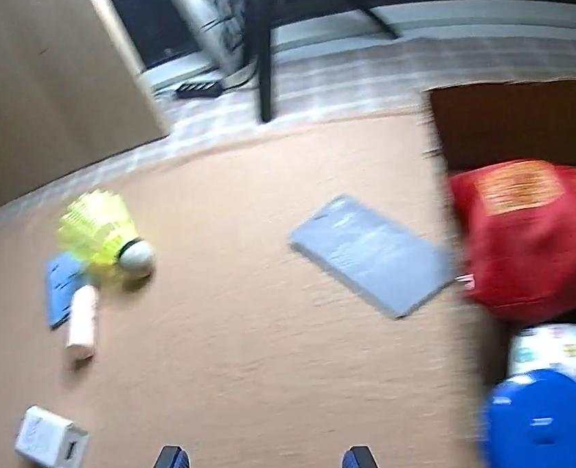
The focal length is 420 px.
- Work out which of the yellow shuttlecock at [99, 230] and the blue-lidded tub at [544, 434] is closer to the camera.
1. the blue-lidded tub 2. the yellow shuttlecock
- 1. the blue-lidded tub
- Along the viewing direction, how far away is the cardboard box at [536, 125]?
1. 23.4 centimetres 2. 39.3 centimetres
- 1. 23.4 centimetres
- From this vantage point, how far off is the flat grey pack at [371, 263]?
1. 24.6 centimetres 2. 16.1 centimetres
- 1. 24.6 centimetres
